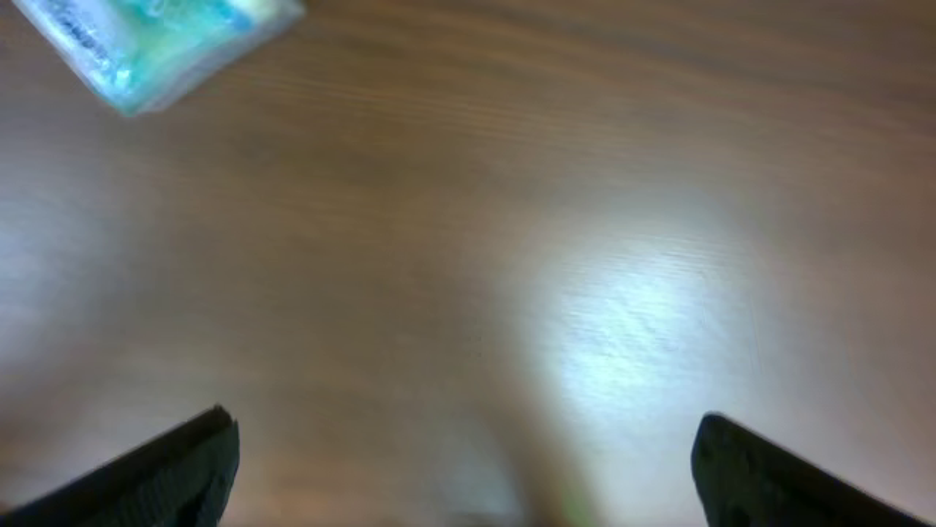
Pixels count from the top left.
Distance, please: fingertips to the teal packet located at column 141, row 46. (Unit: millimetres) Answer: 164 mm
